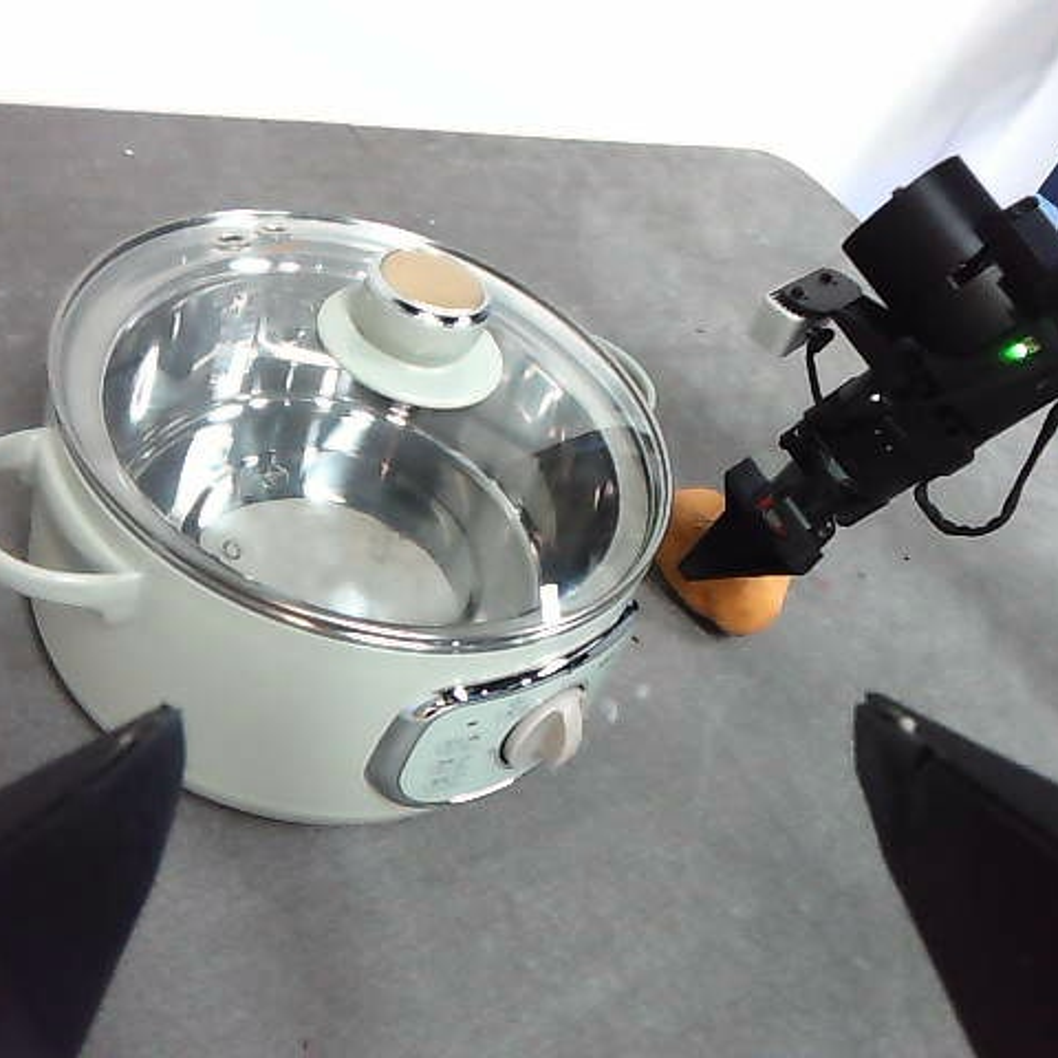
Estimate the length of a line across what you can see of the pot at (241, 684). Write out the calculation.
Real size ≈ 22.4 cm
Edges: (49, 346), (591, 685)
Size in pixels = sqrt((591 - 49)^2 + (685 - 346)^2) = 639 px
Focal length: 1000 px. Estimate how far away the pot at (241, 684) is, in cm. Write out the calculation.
Distance = focal length * real size / size in pixels = 1000 * 22.4 / 639 = 35.1 cm
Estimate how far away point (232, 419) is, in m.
0.451
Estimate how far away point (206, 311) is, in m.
0.411
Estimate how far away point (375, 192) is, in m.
0.784
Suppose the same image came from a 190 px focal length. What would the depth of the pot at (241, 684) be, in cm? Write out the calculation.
Distance = focal length * real size / size in pixels = 190 * 22.4 / 639 = 6.7 cm
